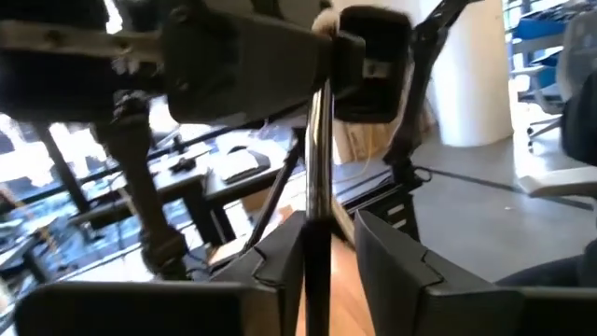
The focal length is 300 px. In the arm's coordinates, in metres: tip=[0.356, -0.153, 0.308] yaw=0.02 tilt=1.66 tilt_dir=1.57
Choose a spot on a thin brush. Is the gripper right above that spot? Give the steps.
Thin brush: at (317, 148)
Going straight down, the gripper lands at: (329, 223)
Offset right in the picture ~ 0.003 m
Offset up in the picture ~ -0.007 m (as if seen from straight overhead; perspective puts the point's pixel above the landing spot)
Picture right, in the arm's axes = (cos(yaw), sin(yaw)) = (cos(0.02), sin(0.02)) = (1.000, 0.020)
Picture up, in the arm's axes = (-sin(yaw), cos(yaw)) = (-0.020, 1.000)
Move = offset right * picture right + offset up * picture up = 0.003 * (1.000, 0.020) + (-0.007) * (-0.020, 1.000) = (0.003, -0.007) m
New position = tip + move = (0.356, -0.153) + (0.003, -0.007) = (0.359, -0.160) m
Distance to move = sqrt(0.003**2 + (-0.007)**2) = 0.008 m
Lined up (within 0.02 m)? 0.008 < 0.02, so yes
